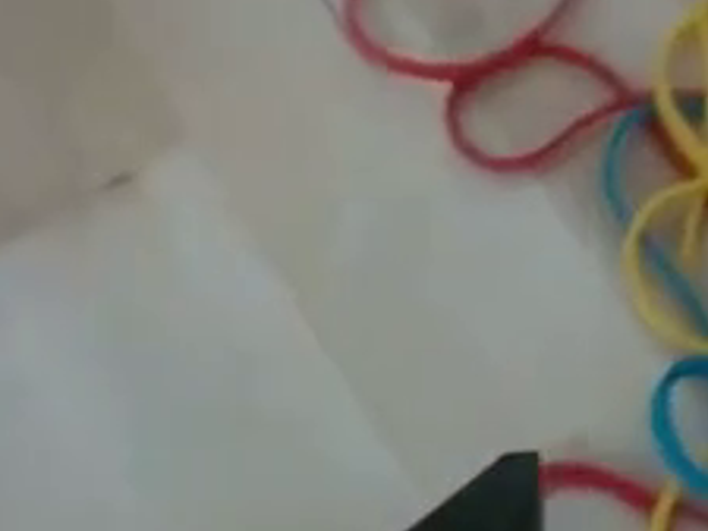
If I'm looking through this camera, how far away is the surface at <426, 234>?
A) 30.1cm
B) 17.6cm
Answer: B
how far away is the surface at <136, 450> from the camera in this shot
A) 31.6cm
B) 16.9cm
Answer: B
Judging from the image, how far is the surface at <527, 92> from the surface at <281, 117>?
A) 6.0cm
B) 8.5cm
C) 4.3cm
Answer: C
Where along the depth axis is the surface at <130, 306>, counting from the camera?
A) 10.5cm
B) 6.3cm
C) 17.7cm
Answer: C
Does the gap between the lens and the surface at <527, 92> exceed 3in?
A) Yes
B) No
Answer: A
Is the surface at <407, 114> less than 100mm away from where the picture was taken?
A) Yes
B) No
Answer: B
